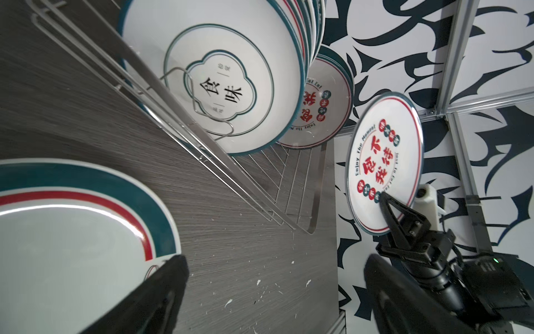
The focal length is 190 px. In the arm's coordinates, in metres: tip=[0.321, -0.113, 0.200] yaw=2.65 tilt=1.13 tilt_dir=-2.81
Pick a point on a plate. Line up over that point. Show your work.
Plate: pixel (384, 158)
Where the gripper would land: (133, 242)
Gap right in the picture ≈ 0.258 m
Gap up in the picture ≈ 0.105 m
Picture right, in the arm's axes = (cos(yaw), sin(yaw)) = (cos(2.65), sin(2.65)) = (-0.882, 0.472)
Picture up, in the arm's axes = (-sin(yaw), cos(yaw)) = (-0.472, -0.882)
Move = gap right × picture right + gap up × picture up = 0.258 × (-0.882, 0.472) + 0.105 × (-0.472, -0.882) = (-0.277, 0.029) m
New position = tip + move = (0.321, -0.113) + (-0.277, 0.029) = (0.044, -0.084) m
Distance to move = √((-0.277)² + 0.029²) = 0.279 m
Lined up already (within 0.02 m)? 0.279 ≥ 0.02, so no
